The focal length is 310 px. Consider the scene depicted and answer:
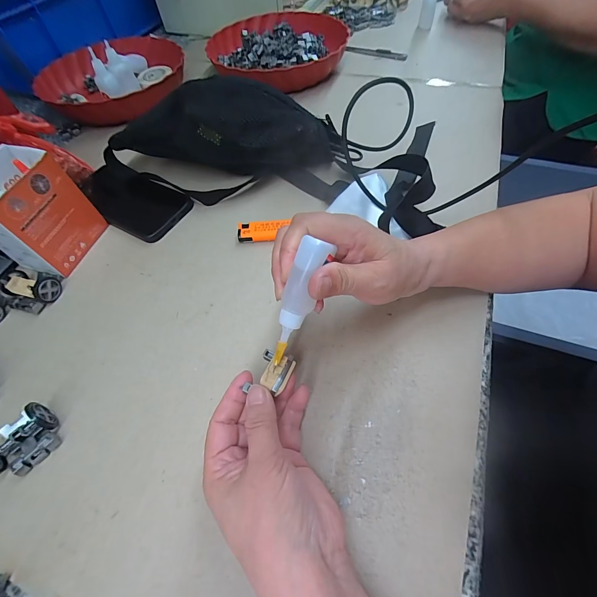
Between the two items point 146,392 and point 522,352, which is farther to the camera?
point 522,352

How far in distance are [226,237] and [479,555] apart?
35.3 centimetres

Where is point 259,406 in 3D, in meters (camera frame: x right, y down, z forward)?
(-0.026, 0.071, 0.206)

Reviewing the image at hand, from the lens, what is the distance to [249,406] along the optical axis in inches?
8.23

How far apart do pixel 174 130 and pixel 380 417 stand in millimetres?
378

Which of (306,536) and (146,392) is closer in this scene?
(306,536)

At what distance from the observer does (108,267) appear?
1.163 feet

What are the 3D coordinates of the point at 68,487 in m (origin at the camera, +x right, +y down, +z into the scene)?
(-0.175, 0.144, 0.238)

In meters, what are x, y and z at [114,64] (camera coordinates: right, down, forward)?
(-0.298, -0.381, 0.508)

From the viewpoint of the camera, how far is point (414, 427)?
0.241m

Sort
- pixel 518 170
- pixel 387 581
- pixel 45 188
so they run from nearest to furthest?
pixel 387 581 < pixel 45 188 < pixel 518 170

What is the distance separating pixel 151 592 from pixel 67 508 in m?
0.088

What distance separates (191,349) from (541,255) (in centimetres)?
32.2

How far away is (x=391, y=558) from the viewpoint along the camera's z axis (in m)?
0.201

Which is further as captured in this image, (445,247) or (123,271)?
(123,271)

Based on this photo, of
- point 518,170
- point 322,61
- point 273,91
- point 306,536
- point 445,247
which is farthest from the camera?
point 518,170

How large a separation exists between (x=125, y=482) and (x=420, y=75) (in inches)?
27.57

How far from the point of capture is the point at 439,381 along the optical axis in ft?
0.850

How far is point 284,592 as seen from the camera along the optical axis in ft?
0.495

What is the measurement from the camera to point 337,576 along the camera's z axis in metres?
0.164

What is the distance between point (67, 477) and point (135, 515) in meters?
0.066

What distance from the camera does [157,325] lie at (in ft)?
1.005

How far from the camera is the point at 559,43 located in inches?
22.69
